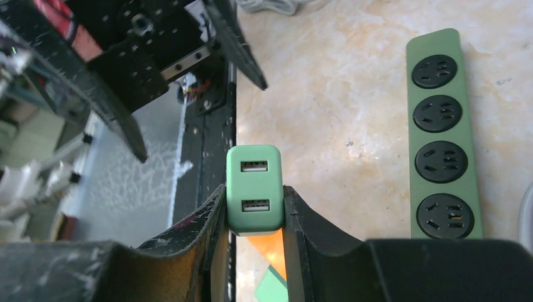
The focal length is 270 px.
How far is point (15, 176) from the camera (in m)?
0.821
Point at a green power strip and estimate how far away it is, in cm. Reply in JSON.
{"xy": [445, 196], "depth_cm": 20.6}
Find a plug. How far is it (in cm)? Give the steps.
Pixel: (254, 180)
Endpoints: (252, 145), (256, 235)
Span in the image = √((256 − 252)² + (235 − 145)²) = 90 px
True span ≈ 4.0 cm
Depth = focal length × true span / span in the image = 270 × 4.0 / 90 = 12.0 cm
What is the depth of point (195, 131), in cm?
48.0
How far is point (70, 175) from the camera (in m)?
0.706
